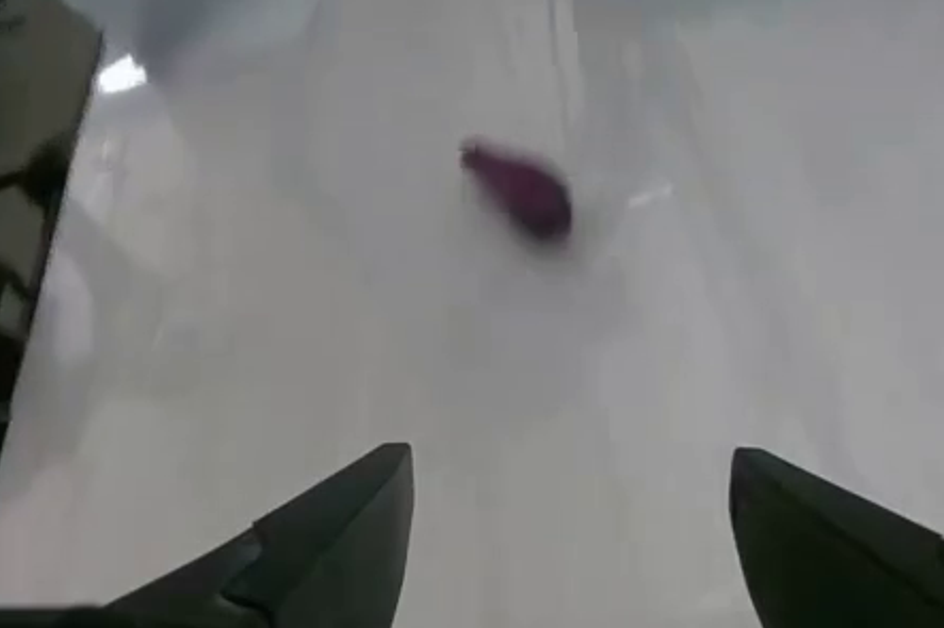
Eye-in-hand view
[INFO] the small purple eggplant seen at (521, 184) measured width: 2.3 centimeters.
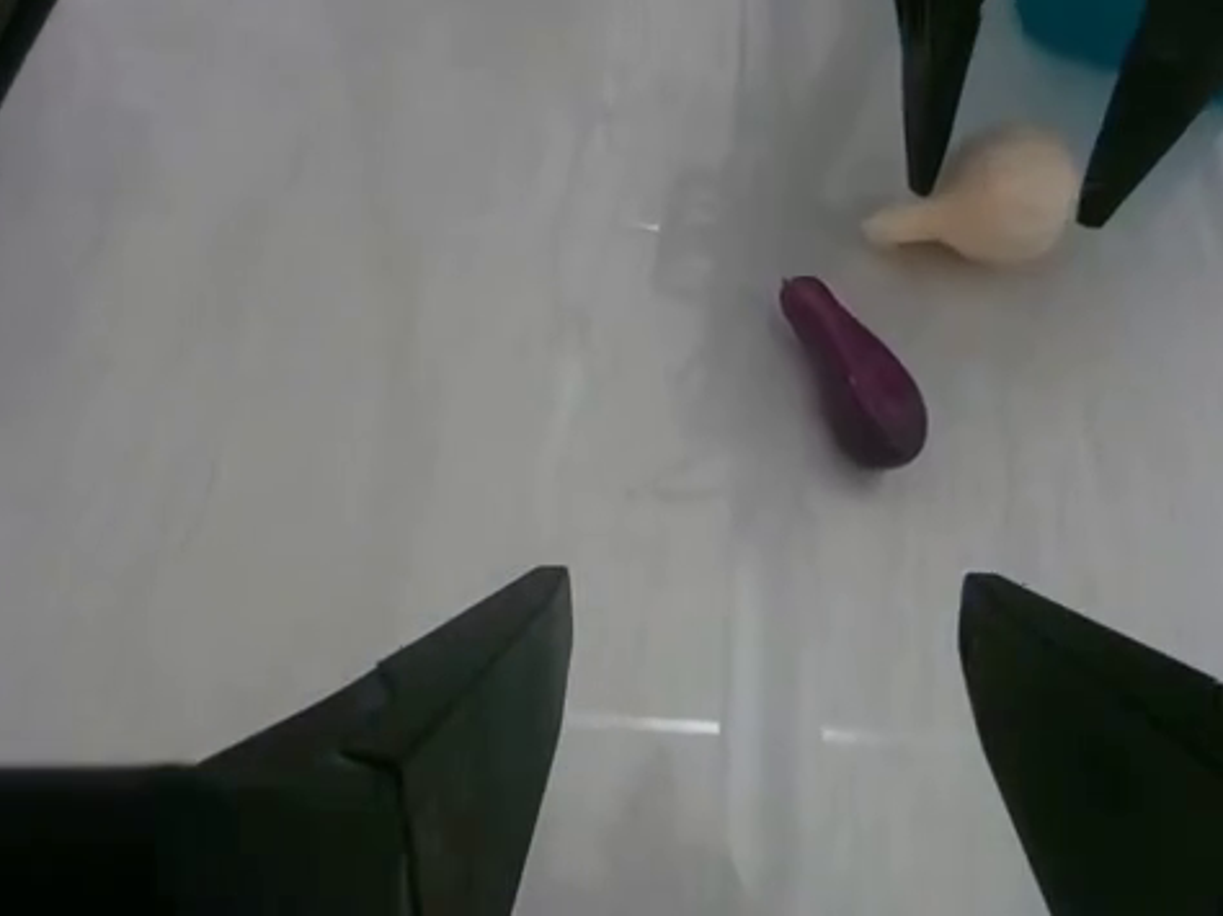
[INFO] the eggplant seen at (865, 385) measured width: 2.1 centimeters.
